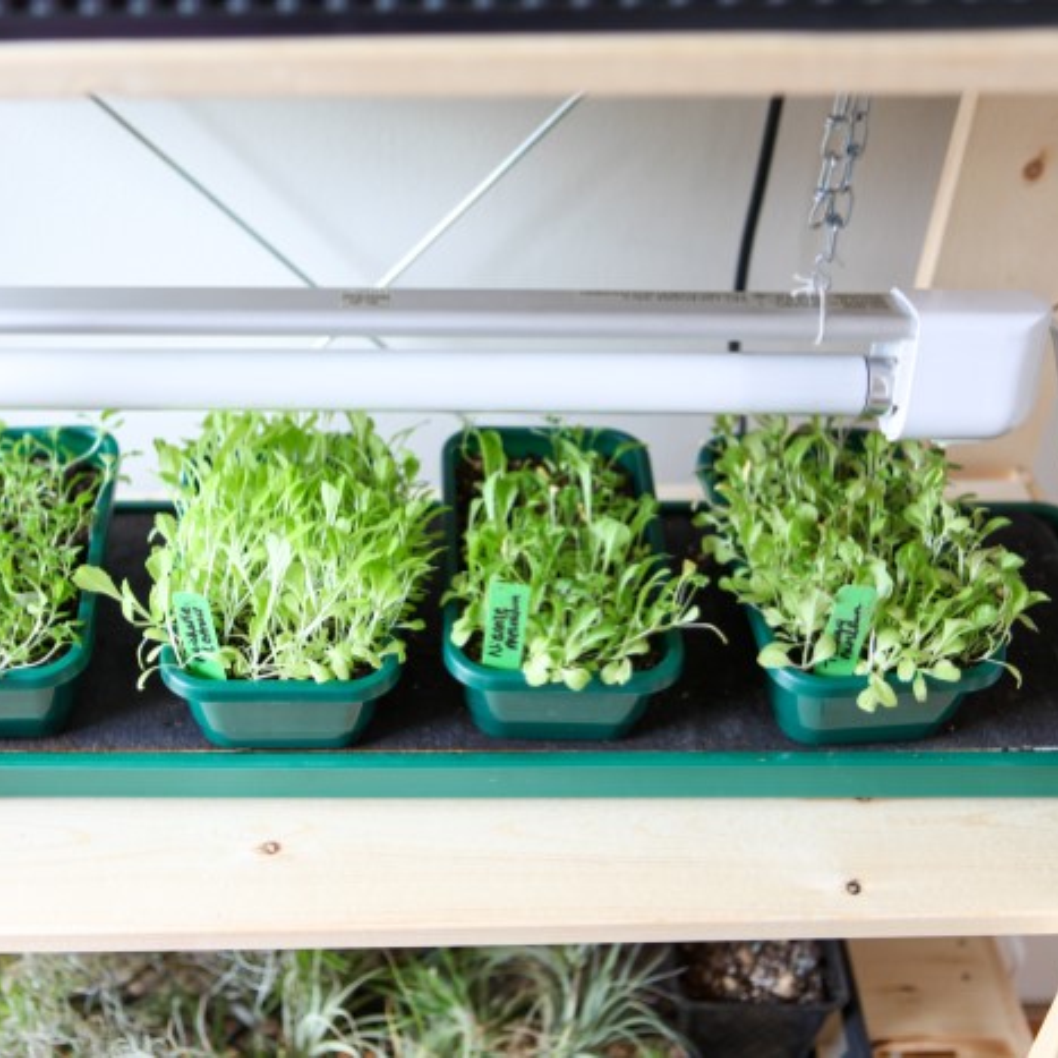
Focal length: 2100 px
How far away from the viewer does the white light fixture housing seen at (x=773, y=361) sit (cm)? Its depth is about 87.9 cm.
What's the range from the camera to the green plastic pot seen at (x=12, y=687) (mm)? Depth: 956 mm.
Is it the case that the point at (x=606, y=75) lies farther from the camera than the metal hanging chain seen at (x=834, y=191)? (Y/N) N
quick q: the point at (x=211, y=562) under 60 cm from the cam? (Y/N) N
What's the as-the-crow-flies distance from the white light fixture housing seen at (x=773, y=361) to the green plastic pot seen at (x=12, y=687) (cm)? 36.8 cm
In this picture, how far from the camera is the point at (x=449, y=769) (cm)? Maybe 98.5 cm.
